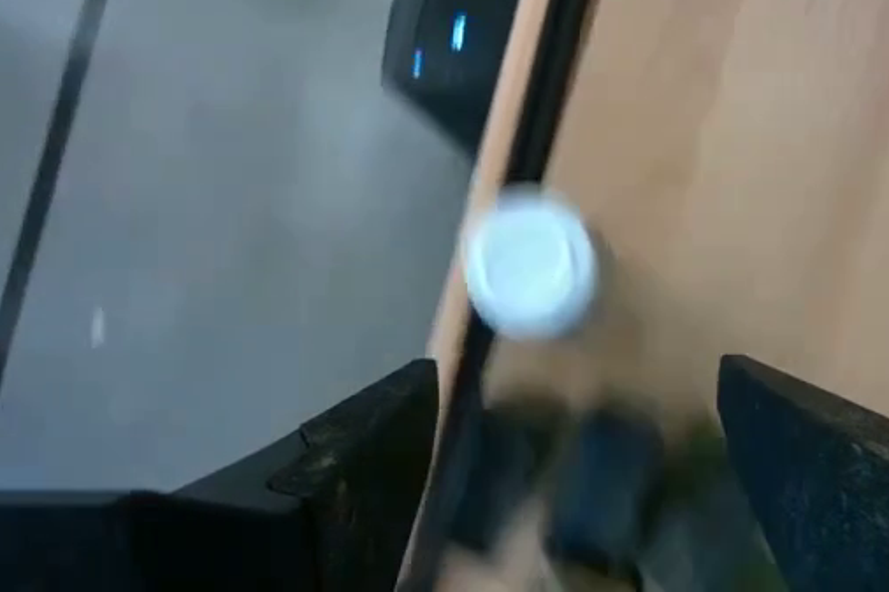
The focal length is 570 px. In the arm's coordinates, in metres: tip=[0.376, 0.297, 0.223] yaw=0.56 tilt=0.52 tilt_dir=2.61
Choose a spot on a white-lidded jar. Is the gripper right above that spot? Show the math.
White-lidded jar: at (529, 246)
Spot straight below the gripper: (642, 355)
Offset right in the image ~ -0.029 m
Offset up in the image ~ 0.038 m
Image right, in the arm's axes = (cos(yaw), sin(yaw)) = (cos(0.56), sin(0.56)) = (0.847, 0.531)
Image up, in the arm's axes = (-sin(yaw), cos(yaw)) = (-0.531, 0.847)
Move = offset right * image right + offset up * image up = -0.029 * (0.847, 0.531) + 0.038 * (-0.531, 0.847) = (-0.045, 0.017) m
Goal = tip + move = (0.376, 0.297) + (-0.045, 0.017) = (0.331, 0.314) m
Length of the move = sqrt((-0.045)**2 + 0.017**2) = 0.048 m
Lined up (within 0.02 m)? 0.048 >= 0.02, so no
